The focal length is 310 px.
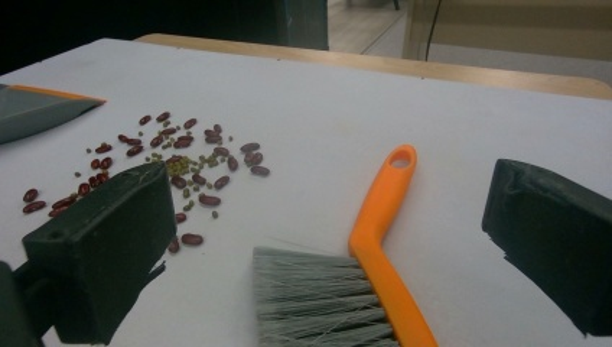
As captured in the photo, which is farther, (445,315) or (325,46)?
(325,46)

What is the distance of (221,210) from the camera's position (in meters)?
0.235

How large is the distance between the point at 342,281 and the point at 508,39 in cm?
147.5

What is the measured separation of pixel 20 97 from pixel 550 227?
55.3 cm

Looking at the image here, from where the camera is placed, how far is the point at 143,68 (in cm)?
47.1

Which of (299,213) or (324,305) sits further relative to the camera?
(299,213)

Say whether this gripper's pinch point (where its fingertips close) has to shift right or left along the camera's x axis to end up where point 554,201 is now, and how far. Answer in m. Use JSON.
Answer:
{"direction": "right", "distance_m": 0.044}

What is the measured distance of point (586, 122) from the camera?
0.284m

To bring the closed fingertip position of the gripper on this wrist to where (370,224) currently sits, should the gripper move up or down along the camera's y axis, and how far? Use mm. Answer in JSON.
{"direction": "down", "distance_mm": 26}

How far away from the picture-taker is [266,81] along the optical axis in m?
0.403

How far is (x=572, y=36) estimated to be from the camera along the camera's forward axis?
1.155 metres

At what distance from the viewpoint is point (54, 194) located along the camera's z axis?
263 millimetres

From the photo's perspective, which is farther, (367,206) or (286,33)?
(286,33)

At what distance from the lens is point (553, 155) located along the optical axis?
0.254 metres

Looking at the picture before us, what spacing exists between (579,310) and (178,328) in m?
0.173

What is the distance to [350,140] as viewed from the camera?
0.954 ft

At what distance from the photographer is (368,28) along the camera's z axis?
273.7 centimetres

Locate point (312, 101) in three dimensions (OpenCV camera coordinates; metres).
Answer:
(0.008, -0.080, 0.352)

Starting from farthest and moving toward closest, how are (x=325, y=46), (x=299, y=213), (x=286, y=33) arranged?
(x=325, y=46) → (x=286, y=33) → (x=299, y=213)

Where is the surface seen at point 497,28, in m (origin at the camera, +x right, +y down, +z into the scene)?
(0.773, -0.585, 1.256)

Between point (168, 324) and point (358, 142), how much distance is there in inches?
7.99

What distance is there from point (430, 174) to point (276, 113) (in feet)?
0.564

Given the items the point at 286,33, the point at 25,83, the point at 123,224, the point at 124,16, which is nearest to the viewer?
the point at 123,224

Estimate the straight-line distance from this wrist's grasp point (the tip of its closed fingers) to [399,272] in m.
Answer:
0.101

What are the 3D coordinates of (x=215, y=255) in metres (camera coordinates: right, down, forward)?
(-0.058, 0.053, 0.204)

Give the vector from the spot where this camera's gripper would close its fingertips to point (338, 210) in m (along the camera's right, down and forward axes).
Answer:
(0.015, 0.020, 0.114)

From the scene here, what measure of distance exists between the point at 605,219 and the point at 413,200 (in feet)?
0.570
